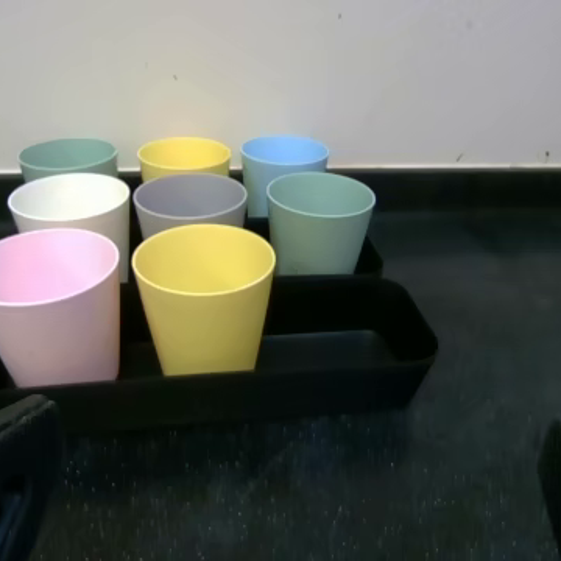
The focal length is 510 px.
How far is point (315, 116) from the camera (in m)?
0.466
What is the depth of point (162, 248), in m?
0.287
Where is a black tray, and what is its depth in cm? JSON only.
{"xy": [349, 343], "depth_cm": 34.6}
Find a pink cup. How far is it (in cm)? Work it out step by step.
Pixel: (41, 279)
Edges: (40, 231), (40, 385)
Size in the image = 385 − 231 = 154 px
True size ≈ 8.5 cm
Depth = focal length × true size / size in the image = 510 × 8.5 / 154 = 28.1 cm
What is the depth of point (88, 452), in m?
0.265
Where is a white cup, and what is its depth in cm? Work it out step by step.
Pixel: (78, 201)
Edges: (24, 183), (128, 234)
Size in the image = √((128 − 24)² + (234 − 183)²) = 116 px
True size ≈ 7.9 cm
Depth = focal length × true size / size in the image = 510 × 7.9 / 116 = 34.7 cm
